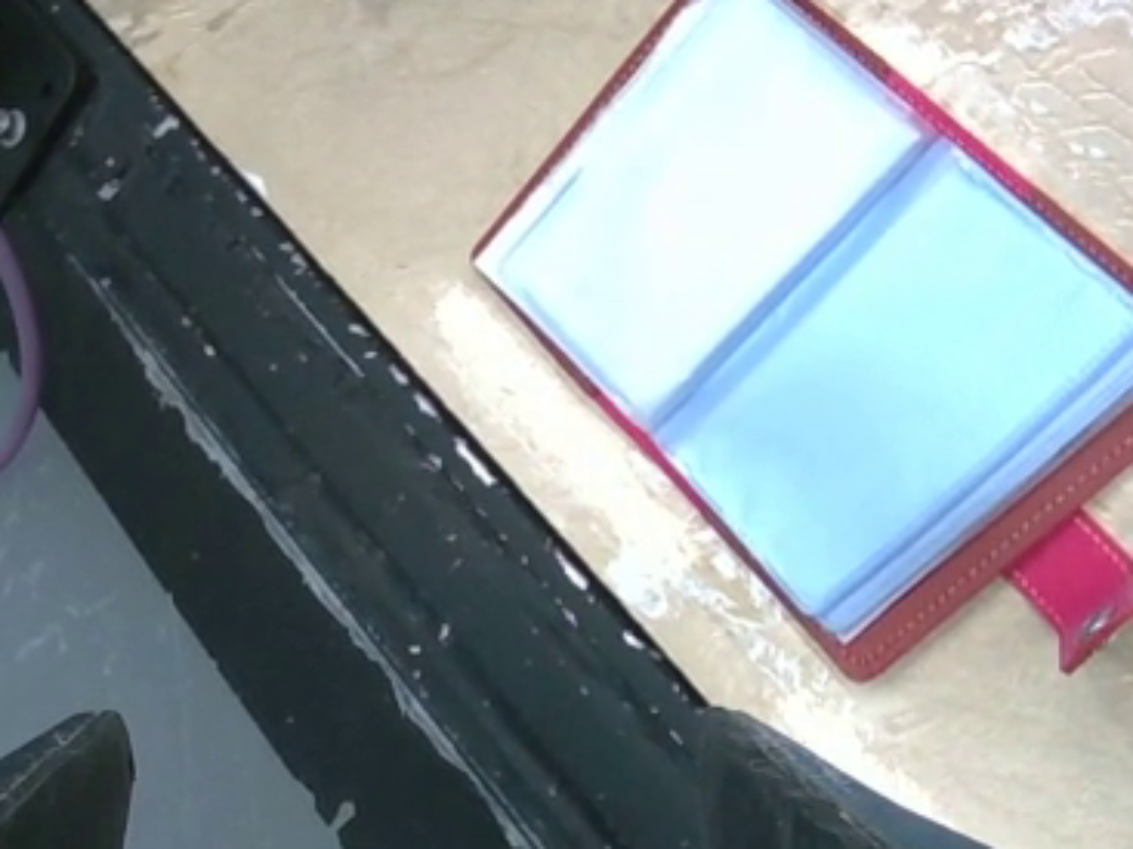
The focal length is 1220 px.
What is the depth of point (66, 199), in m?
0.429
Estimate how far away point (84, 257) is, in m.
0.424
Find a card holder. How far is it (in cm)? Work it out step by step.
Pixel: (862, 341)
Endpoints: (720, 528), (1014, 174)
Span in pixels = sqrt((1014 - 720)**2 + (528 - 174)**2) = 460 px
Physical span ~ 10.1 cm
Depth = focal length * physical span / span in pixels = 1220 * 10.1 / 460 = 26.8 cm
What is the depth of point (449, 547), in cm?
34.7
